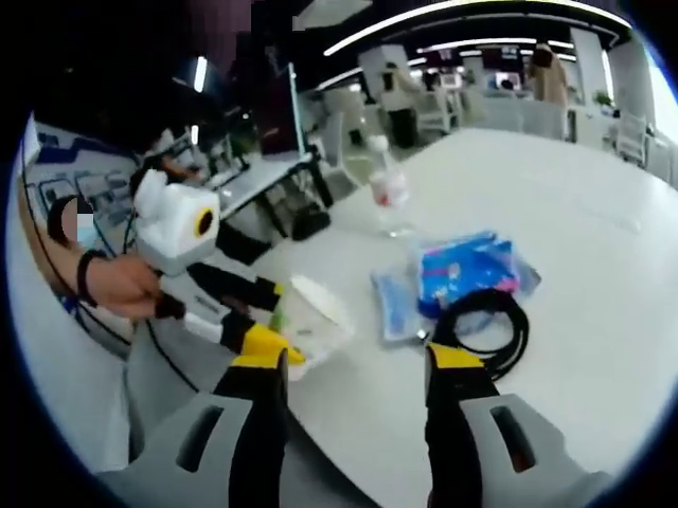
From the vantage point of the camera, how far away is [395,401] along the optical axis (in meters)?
0.187

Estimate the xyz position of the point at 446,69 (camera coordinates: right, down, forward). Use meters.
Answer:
(1.475, -2.697, 2.329)

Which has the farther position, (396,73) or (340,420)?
(396,73)

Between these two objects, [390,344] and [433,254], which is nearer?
[390,344]

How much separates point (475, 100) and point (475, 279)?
487.8 cm

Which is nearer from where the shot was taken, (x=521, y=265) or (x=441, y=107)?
(x=521, y=265)

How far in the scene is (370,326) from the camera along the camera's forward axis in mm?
273

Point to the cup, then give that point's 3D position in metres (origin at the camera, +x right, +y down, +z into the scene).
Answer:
[313,323], at (-0.026, 0.056, 0.160)

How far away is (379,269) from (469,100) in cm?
485.4

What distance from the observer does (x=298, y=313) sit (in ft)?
0.535

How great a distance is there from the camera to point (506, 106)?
710mm

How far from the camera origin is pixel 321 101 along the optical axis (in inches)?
150.17

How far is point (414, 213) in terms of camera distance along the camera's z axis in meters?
0.440

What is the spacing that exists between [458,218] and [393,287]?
0.663ft

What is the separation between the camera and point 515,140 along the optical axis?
0.636 meters

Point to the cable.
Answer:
[488, 323]

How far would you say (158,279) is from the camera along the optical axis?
13.4cm

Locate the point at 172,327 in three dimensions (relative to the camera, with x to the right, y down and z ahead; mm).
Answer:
(-411, 184, 382)

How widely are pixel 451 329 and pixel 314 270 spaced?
260mm
